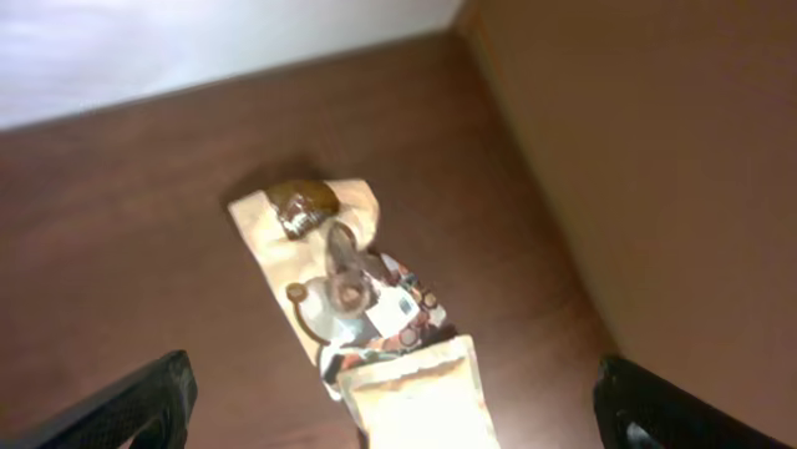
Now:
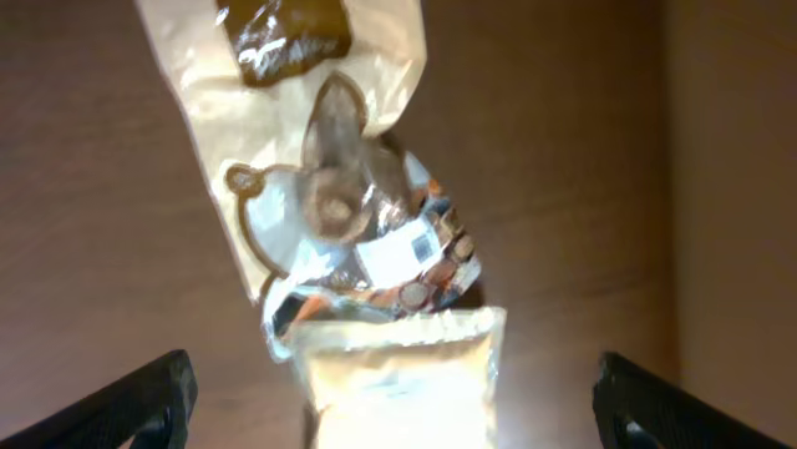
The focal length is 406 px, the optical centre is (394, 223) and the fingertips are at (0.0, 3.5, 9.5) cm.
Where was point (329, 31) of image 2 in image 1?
[326, 204]
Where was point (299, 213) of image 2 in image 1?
[329, 303]
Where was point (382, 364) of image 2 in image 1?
[401, 387]
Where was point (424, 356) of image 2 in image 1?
[426, 376]
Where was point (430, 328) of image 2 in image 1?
[425, 357]
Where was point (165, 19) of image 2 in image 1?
[246, 218]
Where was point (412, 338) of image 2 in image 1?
[415, 366]
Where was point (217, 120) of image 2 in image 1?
[276, 262]
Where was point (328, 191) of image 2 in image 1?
[343, 285]
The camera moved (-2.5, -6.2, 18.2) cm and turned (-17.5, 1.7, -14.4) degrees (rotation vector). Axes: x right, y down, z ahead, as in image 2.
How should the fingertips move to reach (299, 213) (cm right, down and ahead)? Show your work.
Same point in image 1: (329, 303)
Lens distortion: small
Without the rotation = (329, 303) rotated by (17.5, -1.7, 14.4) degrees = (315, 159)
Parallax in y = 159 − 213 = -54 px
Pixels from centre = 159 − 223 = -64 px
Depth = (focal length × move down − pixels from centre × move ahead) ÷ parallax = (406 × (-6.2) − (-64) × 18.2) ÷ (-54) = (-2517.2 − (-1164.8)) ÷ (-54) = -1352.4 ÷ (-54) = 25.0 cm
Right of the camera = (x − centre x) × depth ÷ focal length = (299 − 394) × 25.0 ÷ 406 = -5.8 cm
Down from the camera = (y − centre y) × depth ÷ focal length = (213 − 223) × 25.0 ÷ 406 = -0.6 cm
Offset = (right, down, depth) − fingertips = (-5.8, -0.6, 25.0) − (0.0, 3.5, 9.5) = (-5.8, -4.1, 15.5) cm
If I closed now, would that point be between the fingertips? no
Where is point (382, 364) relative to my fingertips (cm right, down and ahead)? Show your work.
Same point in image 1: (401, 387)
Lens distortion: small
Without the rotation = (401, 387) rotated by (17.5, -1.7, 14.4) degrees = (366, 252)
Parallax in y = 252 − 364 = -112 px
Pixels from centre = 252 − 223 = 29 px
Depth = (focal length × move down − pixels from centre × move ahead) ÷ parallax = (406 × (-6.2) − 29 × 18.2) ÷ (-112) = (-2517.2 − 527.8) ÷ (-112) = -3045 ÷ (-112) = 27.2 cm
Right of the camera = (x − centre x) × depth ÷ focal length = (382 − 394) × 27.2 ÷ 406 = -0.8 cm
Down from the camera = (y − centre y) × depth ÷ focal length = (364 − 223) × 27.2 ÷ 406 = 9.4 cm
Offset = (right, down, depth) − fingertips = (-0.8, 9.4, 27.2) − (0.0, 3.5, 9.5) = (-0.8, 5.9, 17.7) cm
If I closed now, would that point be between the fingertips? no
